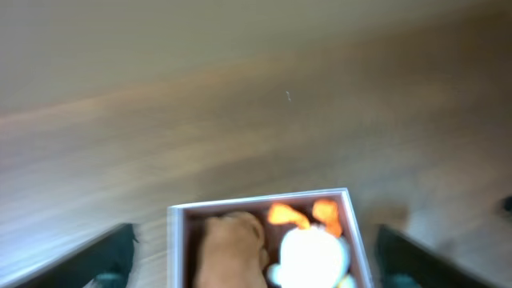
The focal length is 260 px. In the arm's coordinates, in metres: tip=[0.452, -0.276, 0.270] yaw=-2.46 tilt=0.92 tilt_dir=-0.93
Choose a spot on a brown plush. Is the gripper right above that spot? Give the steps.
Brown plush: pixel (234, 256)
Spot straight below the gripper: (243, 261)
Gap right in the picture ≈ -0.010 m
Gap up in the picture ≈ 0.005 m
Picture right, in the arm's axes = (cos(yaw), sin(yaw)) = (cos(-2.46), sin(-2.46)) = (-0.777, -0.630)
Picture up, in the arm's axes = (-sin(yaw), cos(yaw)) = (0.630, -0.777)
Move = gap right × picture right + gap up × picture up = -0.010 × (-0.777, -0.630) + 0.005 × (0.630, -0.777) = (0.011, 0.002) m
Goal = tip + move = (0.452, -0.276) + (0.011, 0.002) = (0.463, -0.274) m
Distance to move = √(0.011² + 0.002²) = 0.011 m
Lined up (within 0.02 m)? 0.011 < 0.02, so yes
